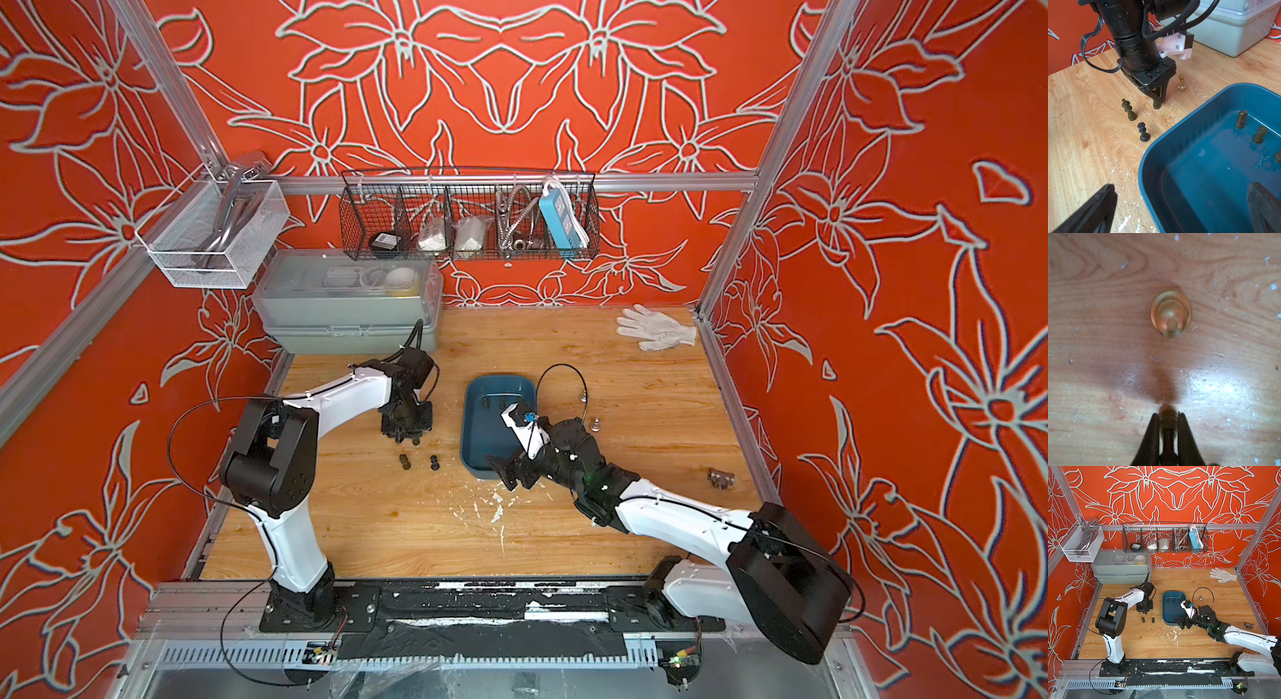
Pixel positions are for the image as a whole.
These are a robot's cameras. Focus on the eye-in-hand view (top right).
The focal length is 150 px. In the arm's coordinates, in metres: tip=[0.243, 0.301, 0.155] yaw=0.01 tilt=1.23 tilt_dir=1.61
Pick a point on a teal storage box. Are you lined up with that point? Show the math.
Teal storage box: pixel (1225, 91)
Spot straight below the gripper: (1191, 225)
Error right in the picture: about 0.073 m
Error up in the picture: about 0.177 m
Picture right, in the arm's axes = (cos(yaw), sin(yaw)) = (cos(0.01), sin(0.01)) = (1.000, 0.010)
Picture up, in the arm's axes = (-sin(yaw), cos(yaw)) = (-0.010, 1.000)
Move = error right * picture right + error up * picture up = 0.073 * (1.000, 0.010) + 0.177 * (-0.010, 1.000) = (0.071, 0.178) m
New position = tip + move = (0.243, 0.301) + (0.071, 0.178) = (0.314, 0.479) m
Distance to move = sqrt(0.071^2 + 0.178^2) = 0.192 m
Lined up (within 0.02 m)? 0.192 >= 0.02, so no
